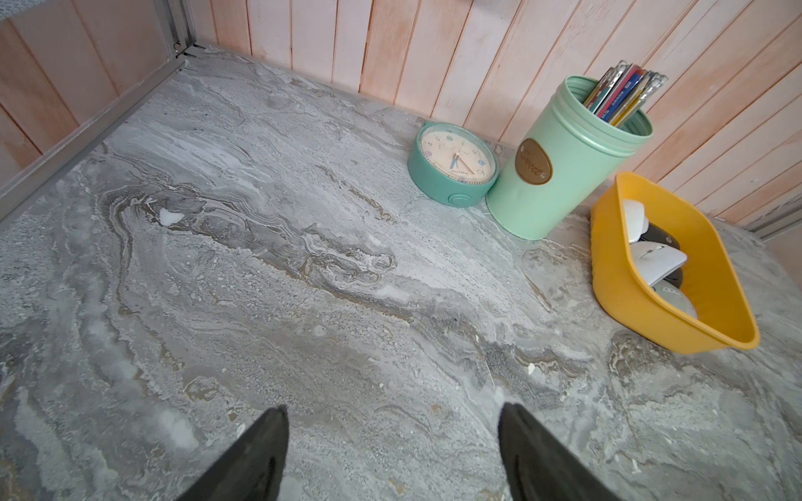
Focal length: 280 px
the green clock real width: 11.1 centimeters
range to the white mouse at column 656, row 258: 34.0 centimeters
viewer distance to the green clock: 36.6 centimeters
